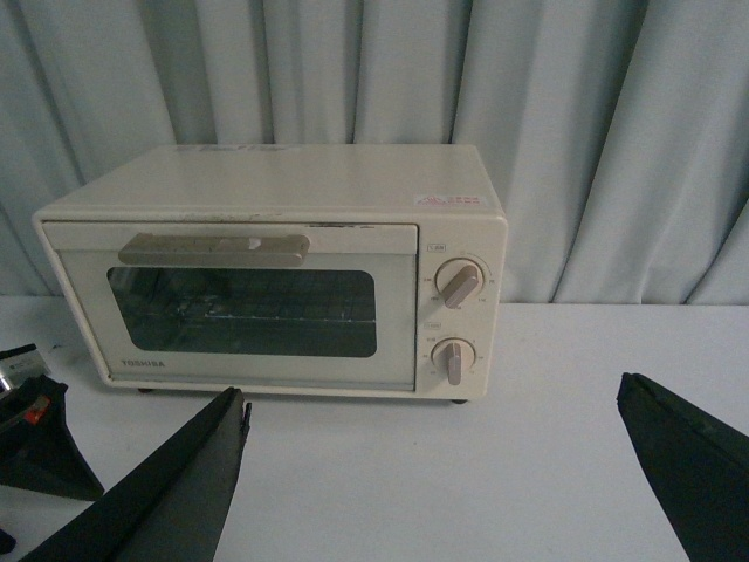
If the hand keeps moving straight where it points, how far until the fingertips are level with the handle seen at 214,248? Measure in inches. approximately 8.7 inches
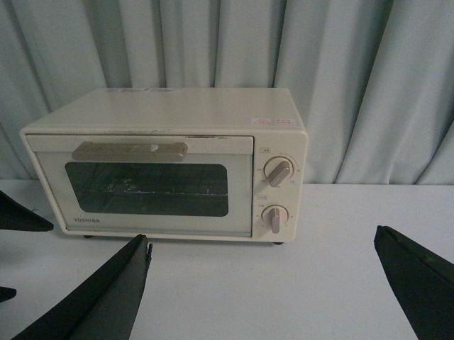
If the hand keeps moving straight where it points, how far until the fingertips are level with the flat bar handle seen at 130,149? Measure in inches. approximately 8.8 inches
